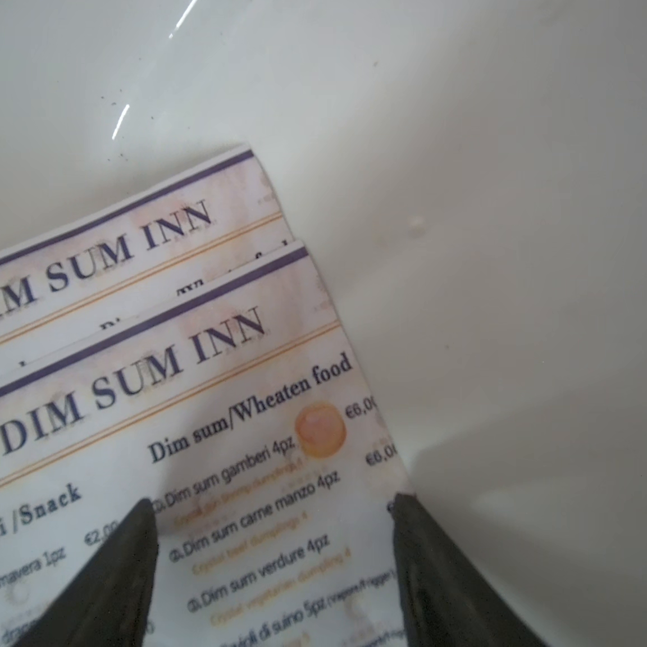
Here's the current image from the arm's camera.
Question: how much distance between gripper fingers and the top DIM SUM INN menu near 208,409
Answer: That's about 0.032 m.

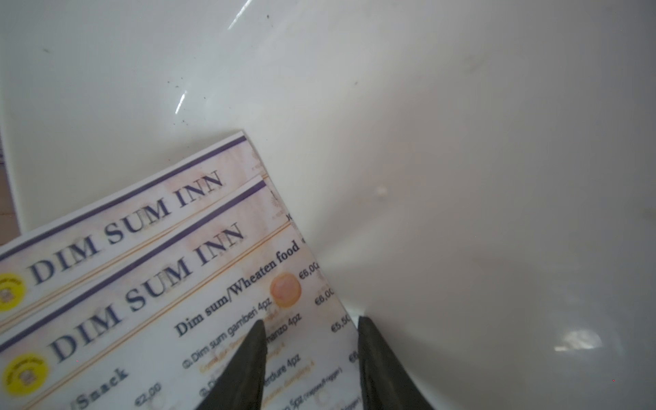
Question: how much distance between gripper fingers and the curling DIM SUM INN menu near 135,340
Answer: That's about 0.072 m.

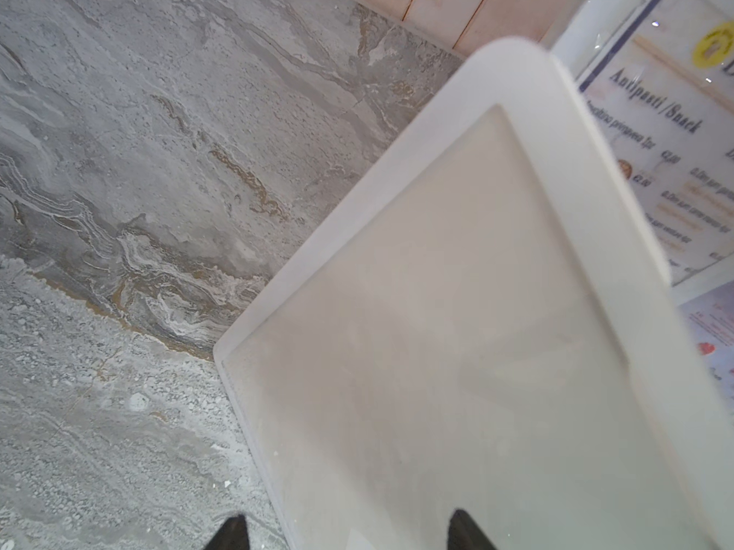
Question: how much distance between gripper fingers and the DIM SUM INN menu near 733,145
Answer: That's about 0.205 m.

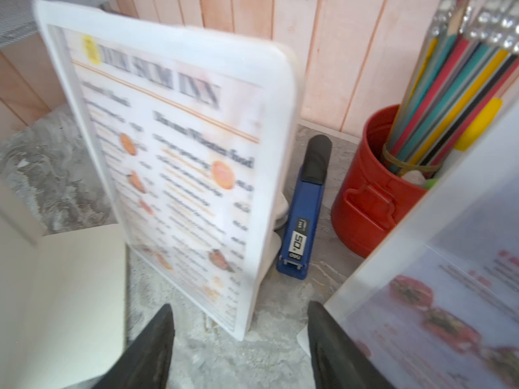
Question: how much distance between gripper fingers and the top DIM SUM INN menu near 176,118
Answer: That's about 0.089 m.

